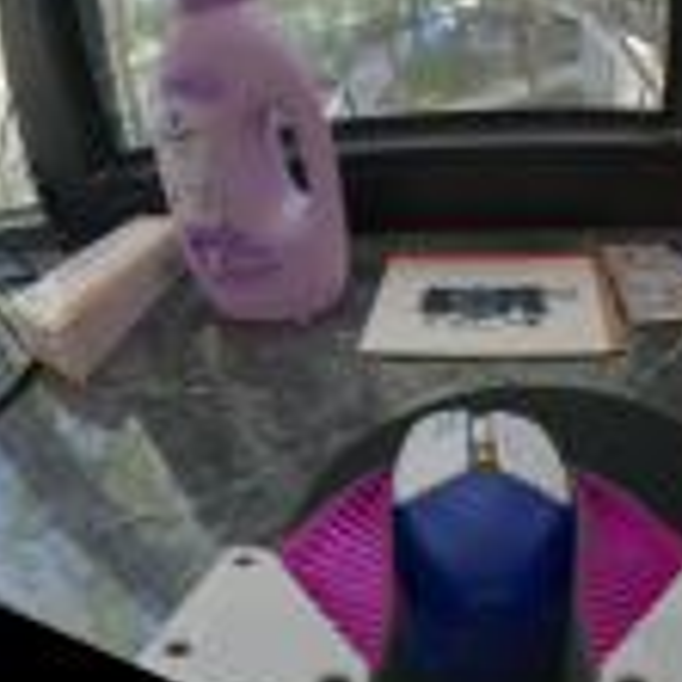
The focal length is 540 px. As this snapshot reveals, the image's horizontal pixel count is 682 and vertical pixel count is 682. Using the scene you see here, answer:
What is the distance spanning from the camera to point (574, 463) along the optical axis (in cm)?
23.4

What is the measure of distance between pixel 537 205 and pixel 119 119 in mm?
428

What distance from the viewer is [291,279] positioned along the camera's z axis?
351mm

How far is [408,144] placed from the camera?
0.382 m

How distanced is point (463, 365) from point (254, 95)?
197 millimetres

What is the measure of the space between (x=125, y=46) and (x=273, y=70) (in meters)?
0.289

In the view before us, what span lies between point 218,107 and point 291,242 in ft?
0.318

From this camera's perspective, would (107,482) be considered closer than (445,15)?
Yes

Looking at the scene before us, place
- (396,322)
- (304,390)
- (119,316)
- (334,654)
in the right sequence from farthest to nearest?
1. (119,316)
2. (396,322)
3. (304,390)
4. (334,654)

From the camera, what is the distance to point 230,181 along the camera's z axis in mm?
313

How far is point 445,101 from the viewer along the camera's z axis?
409 mm

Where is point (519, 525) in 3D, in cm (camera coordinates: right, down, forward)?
(4.0, 4.5, 11.8)

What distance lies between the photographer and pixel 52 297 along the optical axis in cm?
36.0

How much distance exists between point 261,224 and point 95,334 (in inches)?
6.28

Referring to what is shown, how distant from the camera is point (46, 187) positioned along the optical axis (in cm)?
50.4

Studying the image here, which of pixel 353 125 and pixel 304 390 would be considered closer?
pixel 304 390

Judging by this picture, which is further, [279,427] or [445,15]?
[445,15]

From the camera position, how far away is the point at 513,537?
11.7 cm

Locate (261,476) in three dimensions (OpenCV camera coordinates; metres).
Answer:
(-0.044, 0.070, 0.274)

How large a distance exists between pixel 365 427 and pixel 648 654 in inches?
8.69

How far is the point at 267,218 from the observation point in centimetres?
33.0

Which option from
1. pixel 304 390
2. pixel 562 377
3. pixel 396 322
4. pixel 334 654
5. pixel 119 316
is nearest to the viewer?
pixel 334 654

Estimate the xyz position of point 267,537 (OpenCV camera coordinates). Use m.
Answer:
(-0.039, 0.093, 0.244)
